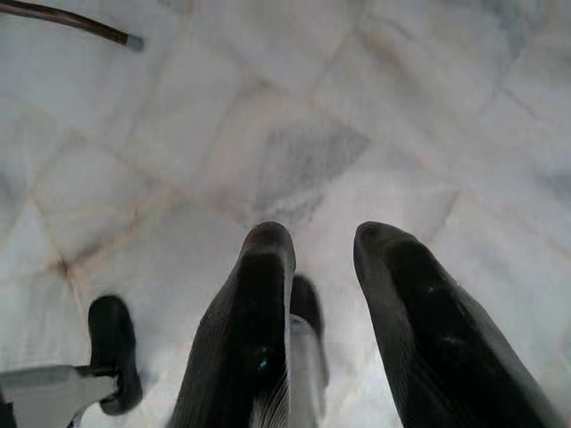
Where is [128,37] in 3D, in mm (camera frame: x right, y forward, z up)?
(-289, 654, 316)

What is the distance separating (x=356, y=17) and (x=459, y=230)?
0.440 m

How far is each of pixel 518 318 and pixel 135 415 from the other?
689 millimetres

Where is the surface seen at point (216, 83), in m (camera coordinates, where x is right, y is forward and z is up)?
(-0.131, 0.676, 0.238)

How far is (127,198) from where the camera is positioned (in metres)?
0.658

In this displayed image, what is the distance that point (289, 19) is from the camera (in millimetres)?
684

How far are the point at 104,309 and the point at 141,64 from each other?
0.458 m

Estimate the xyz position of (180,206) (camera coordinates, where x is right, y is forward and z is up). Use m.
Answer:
(-0.192, 0.654, 0.006)

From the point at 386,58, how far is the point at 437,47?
9.7 cm

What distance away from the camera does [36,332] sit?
641 millimetres

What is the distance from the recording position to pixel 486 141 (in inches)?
25.56

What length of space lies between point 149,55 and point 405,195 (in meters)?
0.548

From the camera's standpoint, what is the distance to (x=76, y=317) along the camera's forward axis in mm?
641

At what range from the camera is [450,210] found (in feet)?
2.097

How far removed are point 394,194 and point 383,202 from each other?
25 mm

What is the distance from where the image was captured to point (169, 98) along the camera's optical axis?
67.6 cm

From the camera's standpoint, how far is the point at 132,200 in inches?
25.88

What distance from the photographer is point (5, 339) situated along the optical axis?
642 millimetres
